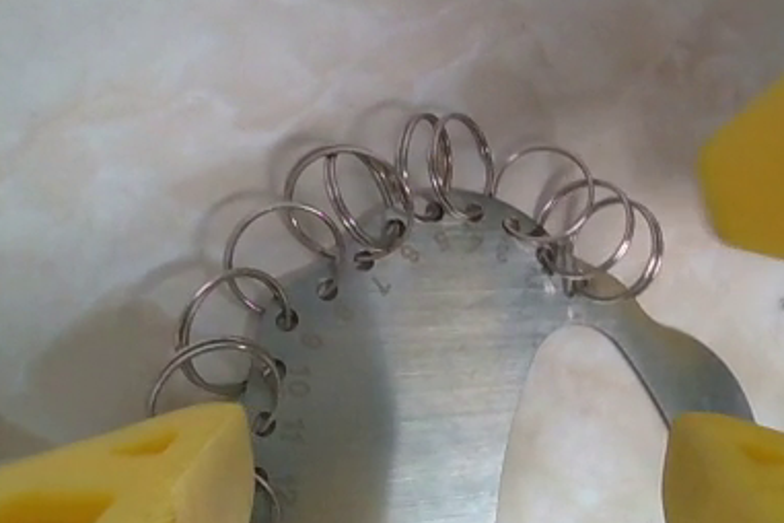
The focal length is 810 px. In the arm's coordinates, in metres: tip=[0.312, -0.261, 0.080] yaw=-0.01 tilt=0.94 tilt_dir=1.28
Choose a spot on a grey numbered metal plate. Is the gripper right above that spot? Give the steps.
Grey numbered metal plate: at (381, 456)
Going straight down, the gripper lands at: (331, 476)
Offset right in the picture ≈ 0.010 m
Offset up in the picture ≈ 0.004 m
Picture right, in the arm's axes = (cos(yaw), sin(yaw)) = (cos(-0.01), sin(-0.01)) = (1.000, -0.010)
Picture up, in the arm's axes = (-sin(yaw), cos(yaw)) = (0.010, 1.000)
Move = offset right × picture right + offset up × picture up = 0.010 × (1.000, -0.010) + 0.004 × (0.010, 1.000) = (0.010, 0.004) m
New position = tip + move = (0.312, -0.261) + (0.010, 0.004) = (0.322, -0.257) m
Distance to move = √(0.010² + 0.004²) = 0.011 m
Lined up (within 0.02 m)? 0.011 < 0.02, so yes
